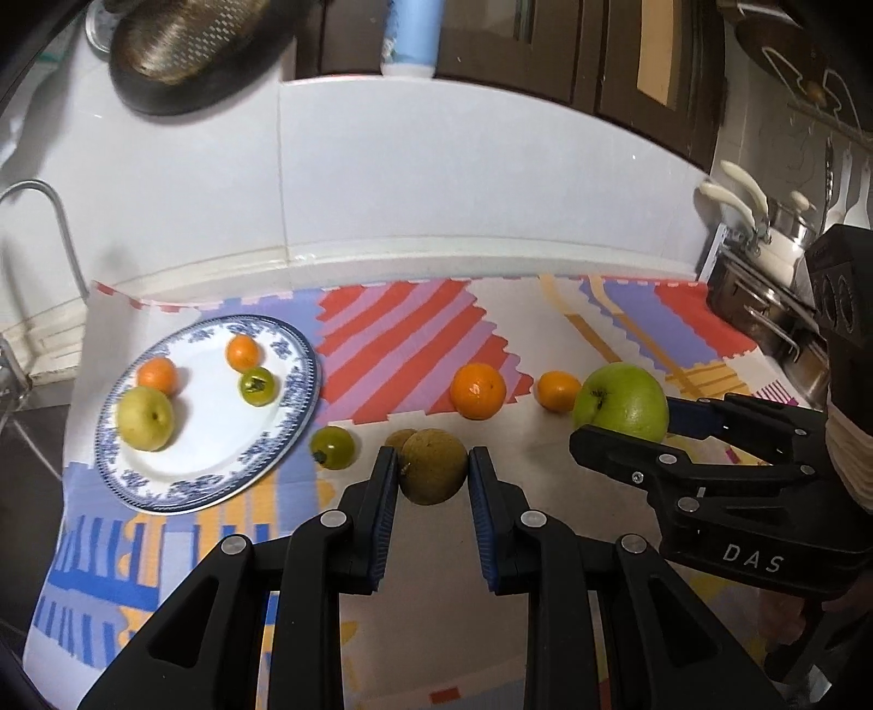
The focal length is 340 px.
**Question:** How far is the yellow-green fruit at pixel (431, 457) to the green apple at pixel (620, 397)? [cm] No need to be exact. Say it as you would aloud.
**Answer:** nine centimetres

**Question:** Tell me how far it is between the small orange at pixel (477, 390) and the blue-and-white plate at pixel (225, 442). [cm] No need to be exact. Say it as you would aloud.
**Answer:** nineteen centimetres

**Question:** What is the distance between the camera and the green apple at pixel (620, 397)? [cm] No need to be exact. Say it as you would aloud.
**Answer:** thirteen centimetres

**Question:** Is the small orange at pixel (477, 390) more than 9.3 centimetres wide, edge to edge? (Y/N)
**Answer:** N

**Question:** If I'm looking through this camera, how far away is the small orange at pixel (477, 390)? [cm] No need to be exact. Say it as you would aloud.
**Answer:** twenty-three centimetres

